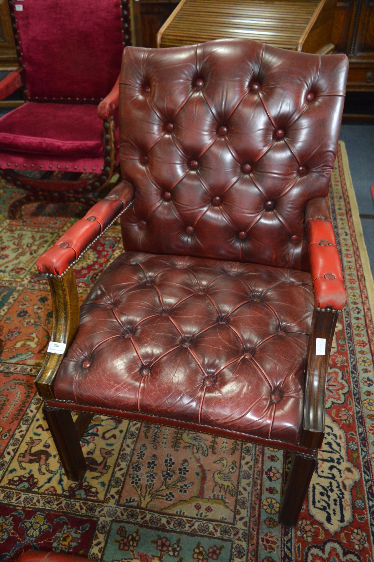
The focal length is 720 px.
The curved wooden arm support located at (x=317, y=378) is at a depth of 1.56 m.
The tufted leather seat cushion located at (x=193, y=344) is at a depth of 1.67 m.
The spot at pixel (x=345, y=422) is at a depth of 2.00 m.
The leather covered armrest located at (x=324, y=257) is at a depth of 1.58 m.
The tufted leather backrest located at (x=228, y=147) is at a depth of 1.83 m.
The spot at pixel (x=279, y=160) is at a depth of 1.81 m.
